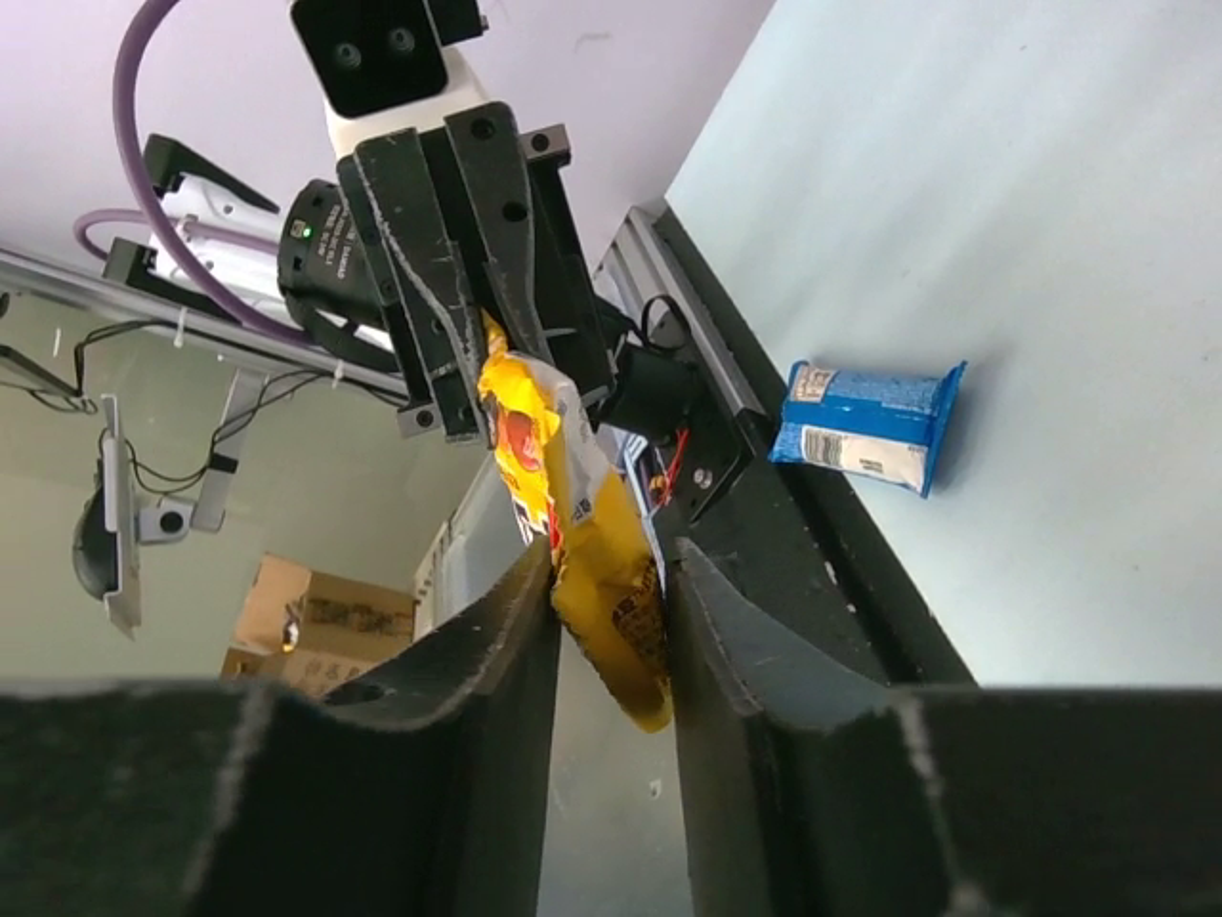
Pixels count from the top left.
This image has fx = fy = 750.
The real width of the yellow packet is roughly 1.7cm.
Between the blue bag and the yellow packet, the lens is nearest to the yellow packet.
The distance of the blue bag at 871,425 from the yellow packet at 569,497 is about 27.8cm.
